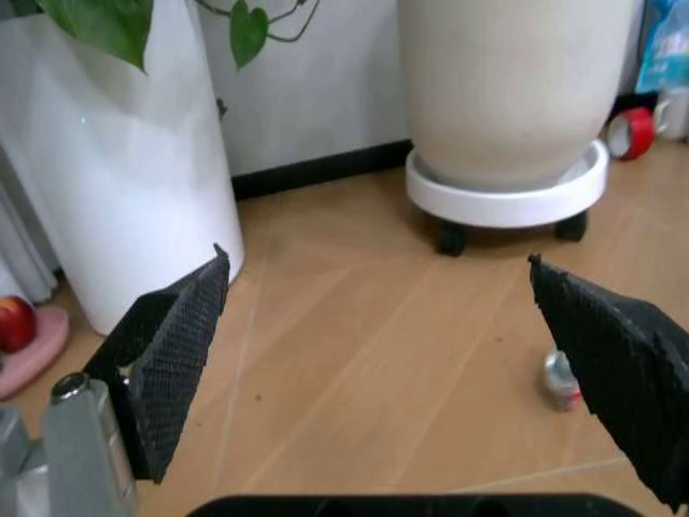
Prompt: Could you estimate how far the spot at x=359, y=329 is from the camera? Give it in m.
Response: approx. 0.589 meters

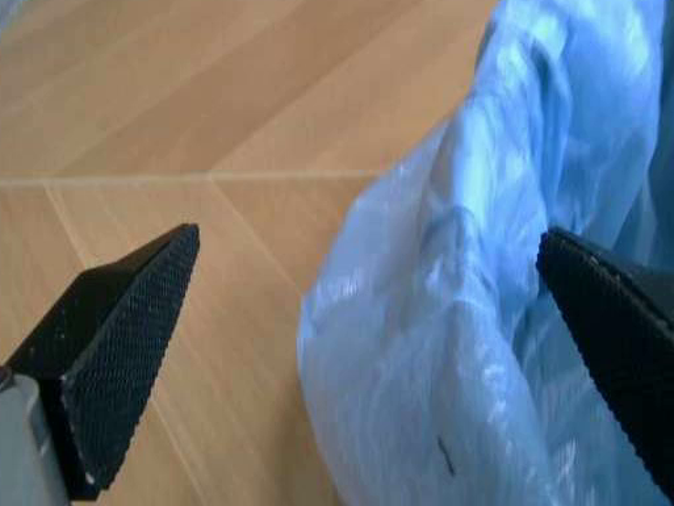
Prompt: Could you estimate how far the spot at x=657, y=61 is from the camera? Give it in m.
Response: approx. 0.155 meters

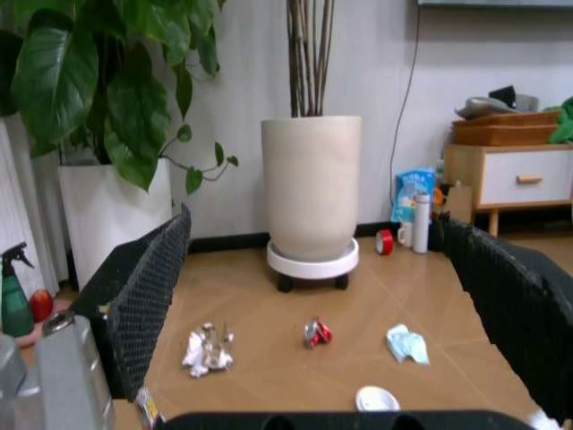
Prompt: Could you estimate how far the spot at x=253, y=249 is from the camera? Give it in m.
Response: approx. 1.572 meters

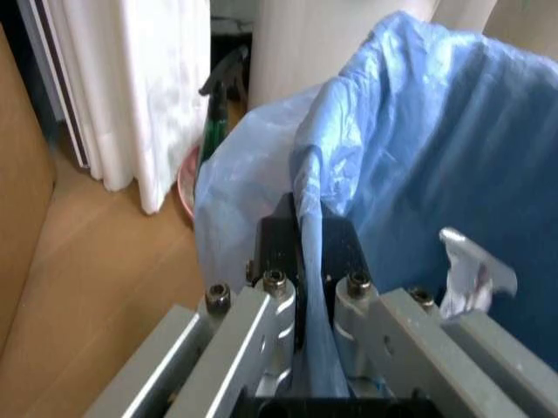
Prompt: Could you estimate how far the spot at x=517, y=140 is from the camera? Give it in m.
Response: approx. 0.172 meters

